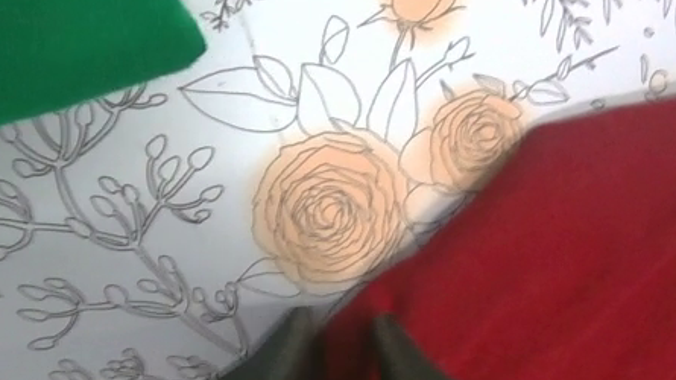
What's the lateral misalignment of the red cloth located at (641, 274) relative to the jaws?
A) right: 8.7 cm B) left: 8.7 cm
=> A)
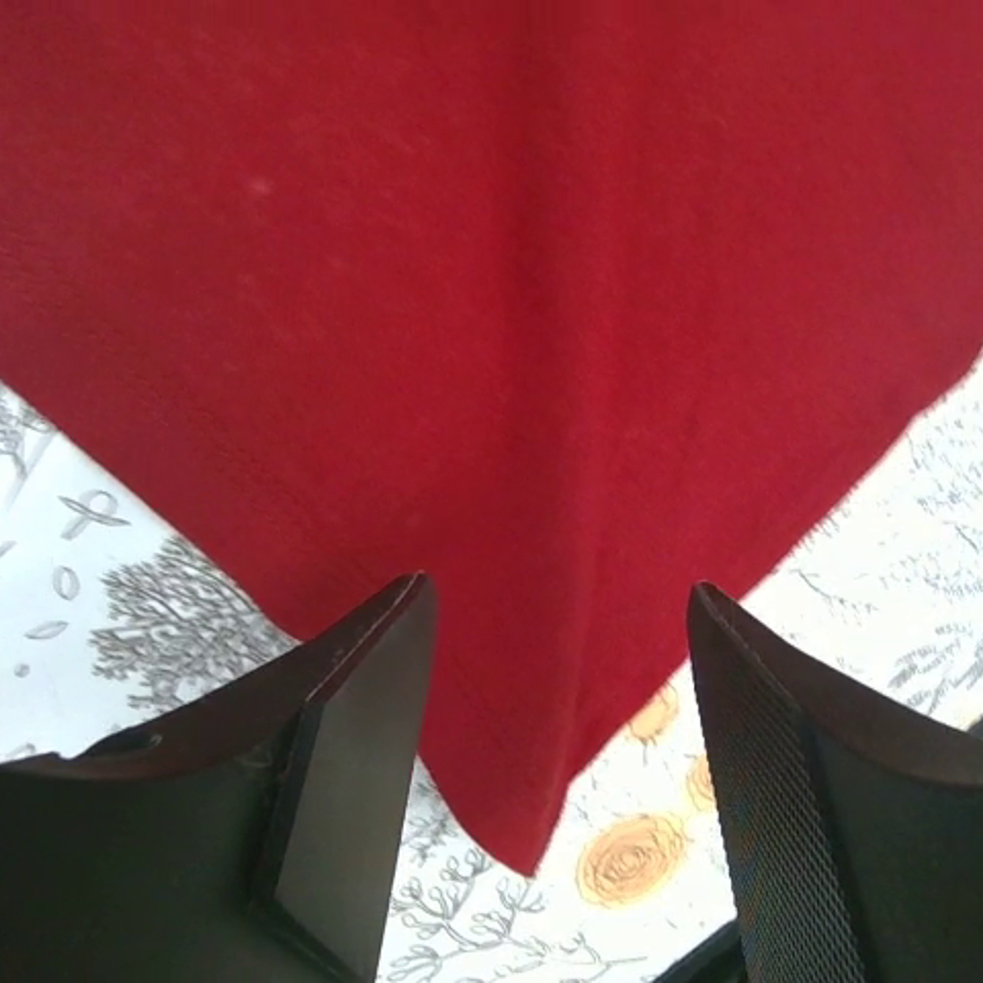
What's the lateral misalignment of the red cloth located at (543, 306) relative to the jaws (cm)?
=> left: 0.3 cm
